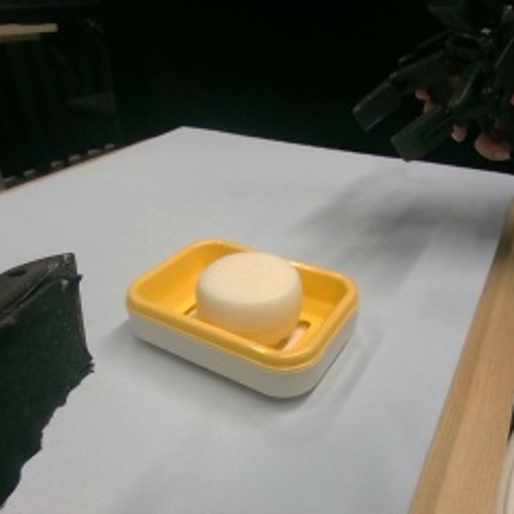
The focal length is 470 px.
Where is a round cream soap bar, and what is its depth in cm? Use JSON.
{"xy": [249, 283], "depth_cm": 27.2}
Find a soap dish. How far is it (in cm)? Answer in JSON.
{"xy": [281, 371], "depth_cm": 23.9}
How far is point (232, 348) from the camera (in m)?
0.248
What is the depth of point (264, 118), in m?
1.084
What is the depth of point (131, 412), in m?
0.251
